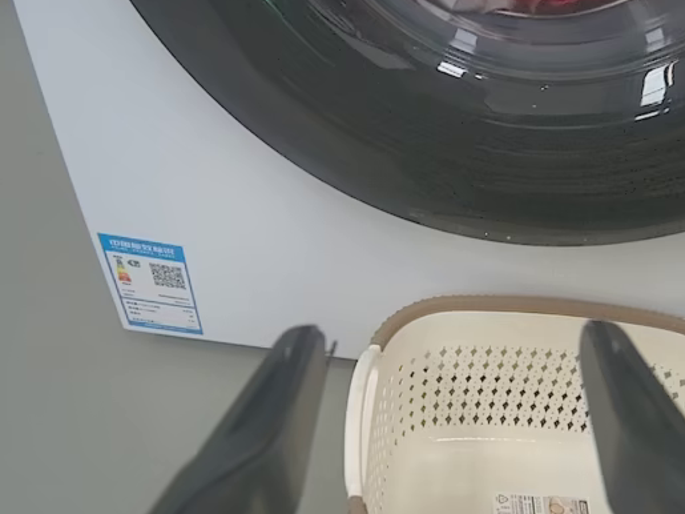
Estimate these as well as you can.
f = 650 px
<question>What is the distance between the camera and the spot at <510, 1> in inches?</question>
<answer>16.4</answer>
<question>Let me know the depth of the spot at <138, 409>. In inches, please.</question>
<answer>22.9</answer>
<question>The spot at <213, 380> and the spot at <467, 338>: which of them is farther from the lens?</question>
<answer>spot at <213, 380></answer>
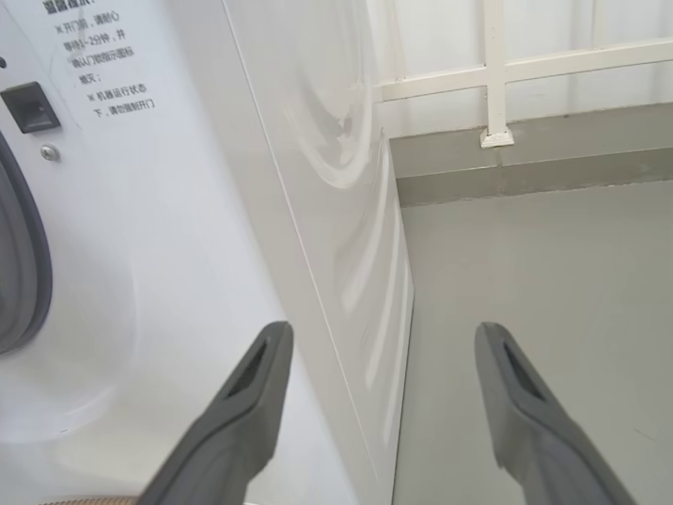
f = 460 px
<question>What is the distance between the camera and the spot at <105, 453> in inches?</question>
<answer>15.3</answer>
<question>Let me know the depth of the spot at <581, 37>. In inches, please.</question>
<answer>40.2</answer>
<question>The spot at <461, 480> and the spot at <131, 57>: which of them is farther from the lens?</question>
<answer>spot at <461, 480></answer>
